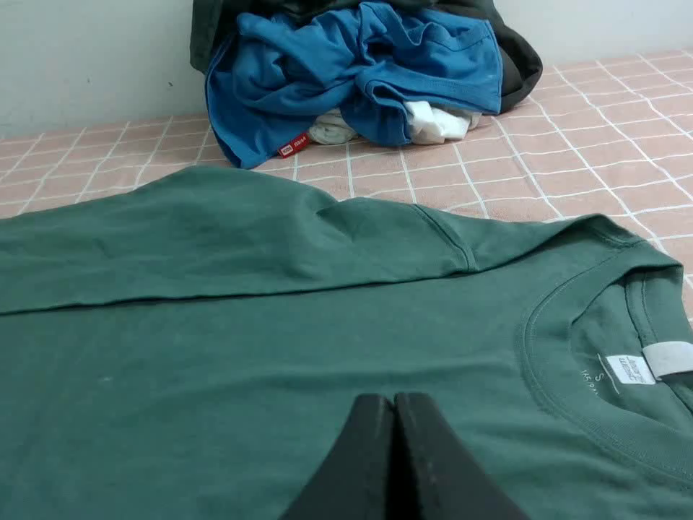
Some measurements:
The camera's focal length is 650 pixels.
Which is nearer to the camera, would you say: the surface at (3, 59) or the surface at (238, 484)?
surface at (238, 484)
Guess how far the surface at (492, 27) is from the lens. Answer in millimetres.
617
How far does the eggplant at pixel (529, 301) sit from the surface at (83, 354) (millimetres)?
Eggplant not visible.
